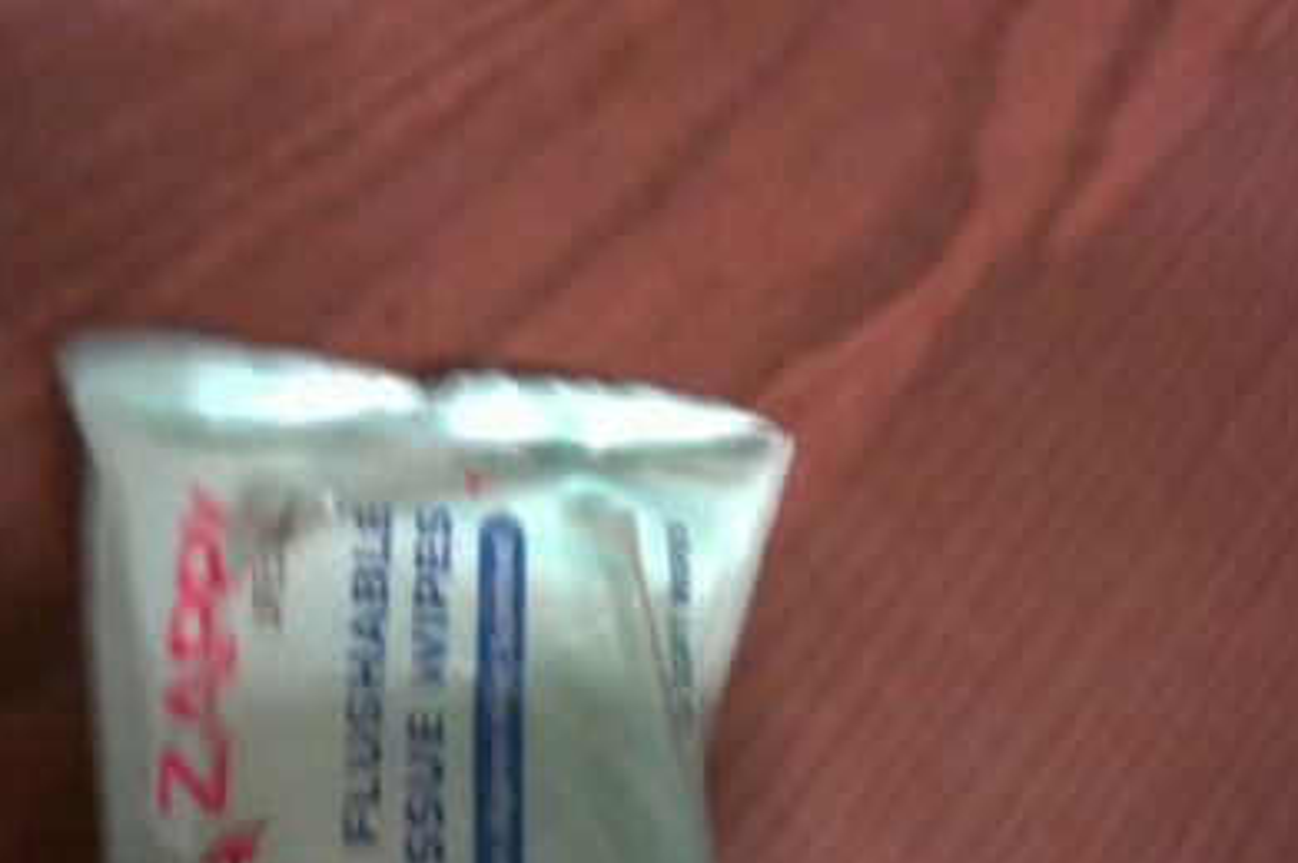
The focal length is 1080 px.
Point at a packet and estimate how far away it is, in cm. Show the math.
Position in the image: (426, 572)
Edges: (101, 748), (702, 748)
Size in the image = 702 - 101 = 601 px
True size: about 5.5 cm
Distance = focal length * true size / size in the image = 1080 * 5.5 / 601 = 9.9 cm
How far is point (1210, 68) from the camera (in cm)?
19.3
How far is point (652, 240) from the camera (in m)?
0.15
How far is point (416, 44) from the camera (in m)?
0.15
